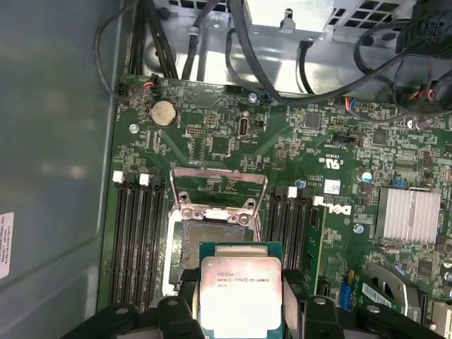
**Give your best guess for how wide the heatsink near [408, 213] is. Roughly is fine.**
Width-wise, the heatsink near [408, 213] comes in at 5 centimeters.

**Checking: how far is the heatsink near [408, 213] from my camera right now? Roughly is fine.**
The camera is separated from the heatsink near [408, 213] by 23 centimeters.

